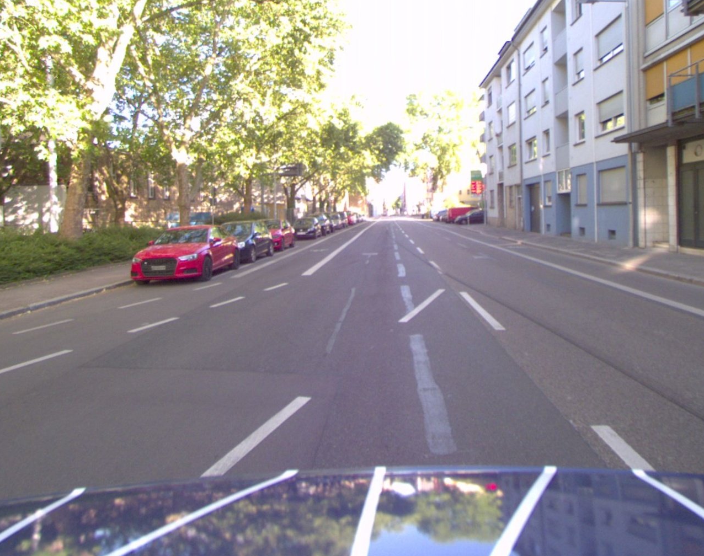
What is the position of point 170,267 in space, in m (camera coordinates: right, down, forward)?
(-4.18, -0.32, 12.09)

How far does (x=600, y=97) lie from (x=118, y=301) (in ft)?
61.0

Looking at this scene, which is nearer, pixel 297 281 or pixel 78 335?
pixel 78 335

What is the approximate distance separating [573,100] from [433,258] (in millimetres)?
11548

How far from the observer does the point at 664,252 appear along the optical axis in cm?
1536

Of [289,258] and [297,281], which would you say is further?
[289,258]

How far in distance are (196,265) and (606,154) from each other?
15.9m

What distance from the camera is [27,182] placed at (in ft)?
139

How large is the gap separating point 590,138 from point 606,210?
3.45m

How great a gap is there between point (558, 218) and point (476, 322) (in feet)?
66.2

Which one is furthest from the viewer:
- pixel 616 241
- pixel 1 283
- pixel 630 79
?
pixel 616 241

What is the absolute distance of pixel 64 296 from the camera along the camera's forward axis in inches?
458

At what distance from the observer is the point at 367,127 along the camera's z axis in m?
48.6

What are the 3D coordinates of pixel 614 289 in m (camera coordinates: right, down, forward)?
(5.49, 0.22, 10.19)

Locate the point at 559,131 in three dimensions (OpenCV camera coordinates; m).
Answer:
(10.86, -7.63, 24.62)

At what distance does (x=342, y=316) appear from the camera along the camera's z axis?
8338 mm

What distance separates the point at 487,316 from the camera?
25.9ft

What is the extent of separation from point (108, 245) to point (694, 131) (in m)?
17.6

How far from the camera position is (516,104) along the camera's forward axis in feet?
105

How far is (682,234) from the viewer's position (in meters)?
14.3

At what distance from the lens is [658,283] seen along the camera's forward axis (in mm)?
11001

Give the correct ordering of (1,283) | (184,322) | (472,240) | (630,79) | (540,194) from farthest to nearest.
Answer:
(540,194), (472,240), (630,79), (1,283), (184,322)

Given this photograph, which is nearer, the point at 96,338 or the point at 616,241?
the point at 96,338
